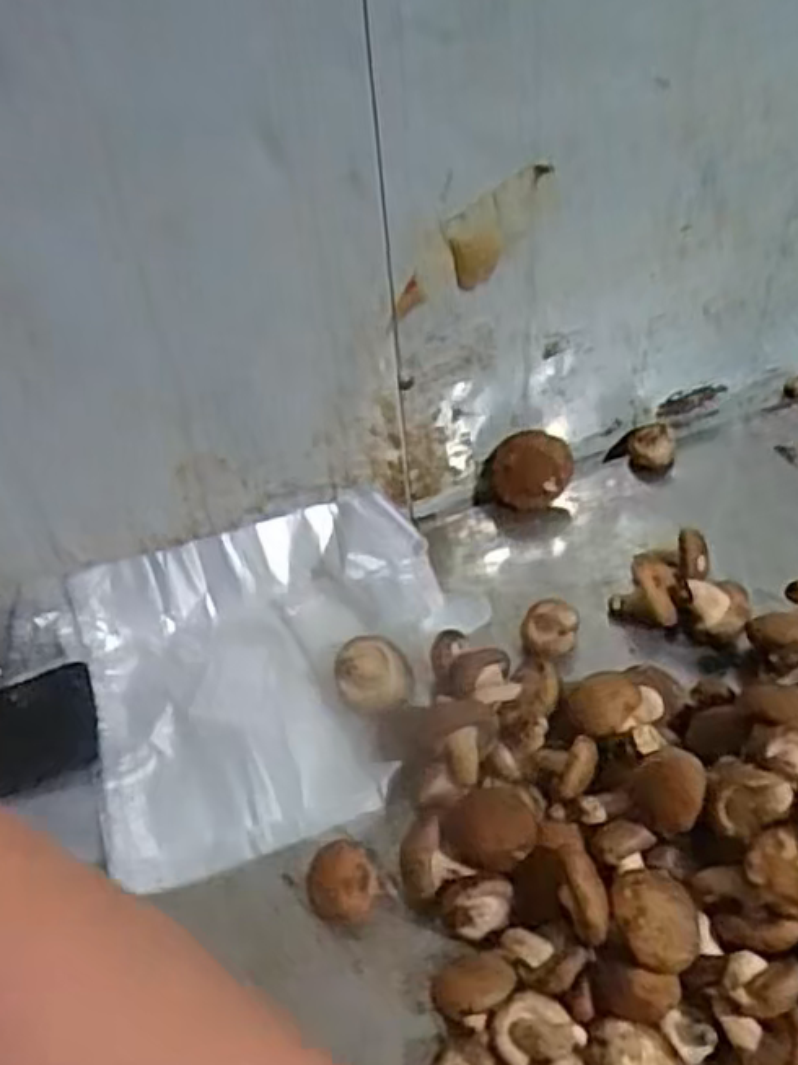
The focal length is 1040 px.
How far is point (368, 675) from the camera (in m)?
0.65
